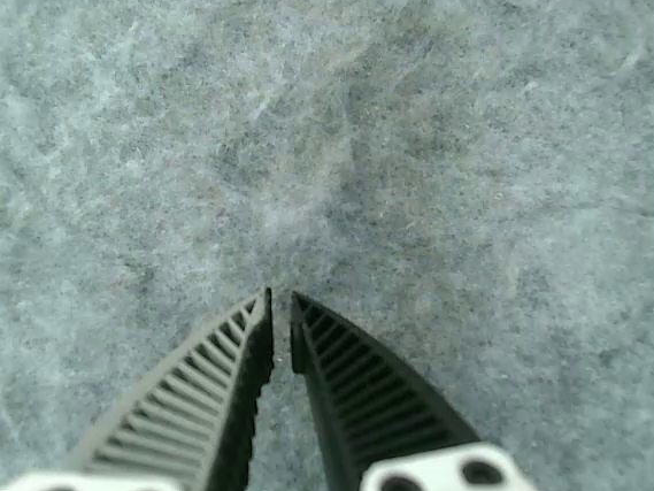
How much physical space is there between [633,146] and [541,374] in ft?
0.23

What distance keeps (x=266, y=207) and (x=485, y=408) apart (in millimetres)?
80

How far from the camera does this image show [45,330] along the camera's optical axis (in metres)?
0.14

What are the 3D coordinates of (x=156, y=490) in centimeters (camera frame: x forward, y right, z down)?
(7.1, -2.3, 3.3)

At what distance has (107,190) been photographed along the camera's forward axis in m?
0.15

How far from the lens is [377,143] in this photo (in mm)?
150

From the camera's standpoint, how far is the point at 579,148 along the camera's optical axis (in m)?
0.15

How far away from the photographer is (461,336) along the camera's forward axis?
0.455ft

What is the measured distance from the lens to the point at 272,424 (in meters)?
0.13

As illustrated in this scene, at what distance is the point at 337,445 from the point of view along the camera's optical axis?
0.09 metres

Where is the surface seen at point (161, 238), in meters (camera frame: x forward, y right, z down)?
(0.144, -0.046, -0.002)

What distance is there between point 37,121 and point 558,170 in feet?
0.49

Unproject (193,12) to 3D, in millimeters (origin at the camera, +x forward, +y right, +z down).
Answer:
(159, -40, -71)

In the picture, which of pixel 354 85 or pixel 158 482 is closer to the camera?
pixel 158 482

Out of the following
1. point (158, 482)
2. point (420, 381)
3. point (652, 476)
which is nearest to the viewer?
point (158, 482)

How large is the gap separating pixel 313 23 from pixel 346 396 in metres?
0.11

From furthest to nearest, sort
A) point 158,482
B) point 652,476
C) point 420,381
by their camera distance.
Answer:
point 652,476
point 420,381
point 158,482

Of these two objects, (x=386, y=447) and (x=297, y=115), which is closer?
(x=386, y=447)

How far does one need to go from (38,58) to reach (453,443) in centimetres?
15.5

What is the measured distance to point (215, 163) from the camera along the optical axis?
0.488 feet

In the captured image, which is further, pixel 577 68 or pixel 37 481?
pixel 577 68

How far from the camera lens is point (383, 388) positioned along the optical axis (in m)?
0.10

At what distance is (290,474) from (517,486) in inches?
2.94
